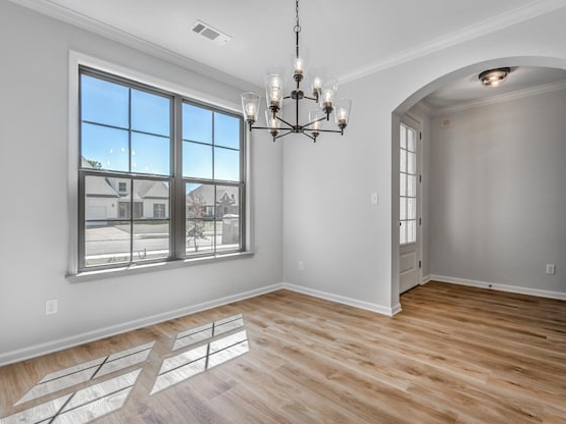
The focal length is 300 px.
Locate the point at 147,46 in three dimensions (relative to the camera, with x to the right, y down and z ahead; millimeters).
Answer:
(-1377, -1691, 3112)

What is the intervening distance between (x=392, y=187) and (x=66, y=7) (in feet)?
11.3

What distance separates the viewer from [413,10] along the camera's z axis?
8.08ft

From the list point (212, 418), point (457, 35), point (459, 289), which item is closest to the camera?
point (212, 418)

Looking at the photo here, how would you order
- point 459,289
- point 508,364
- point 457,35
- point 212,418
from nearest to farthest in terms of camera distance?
point 212,418, point 508,364, point 457,35, point 459,289

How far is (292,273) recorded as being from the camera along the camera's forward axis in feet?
14.6

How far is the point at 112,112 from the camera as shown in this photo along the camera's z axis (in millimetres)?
3043

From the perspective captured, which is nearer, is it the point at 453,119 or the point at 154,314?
the point at 154,314

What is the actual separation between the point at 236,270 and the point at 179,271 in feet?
2.52

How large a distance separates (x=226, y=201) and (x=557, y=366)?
11.8ft

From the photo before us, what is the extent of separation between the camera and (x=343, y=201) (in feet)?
12.4

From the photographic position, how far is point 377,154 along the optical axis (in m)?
3.43

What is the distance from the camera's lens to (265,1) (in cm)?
242

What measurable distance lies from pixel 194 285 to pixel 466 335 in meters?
2.93

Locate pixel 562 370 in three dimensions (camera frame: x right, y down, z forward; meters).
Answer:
(2.07, 1.18, 2.08)

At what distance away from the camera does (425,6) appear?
241cm

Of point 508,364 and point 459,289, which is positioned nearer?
point 508,364

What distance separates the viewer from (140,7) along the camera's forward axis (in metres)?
2.57

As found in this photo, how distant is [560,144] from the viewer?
3.77m

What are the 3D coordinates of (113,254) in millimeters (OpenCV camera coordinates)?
(-1664, 419, 3030)

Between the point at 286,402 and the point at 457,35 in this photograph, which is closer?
the point at 286,402

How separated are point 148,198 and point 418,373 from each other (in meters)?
2.99

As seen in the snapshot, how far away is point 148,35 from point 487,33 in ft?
10.5
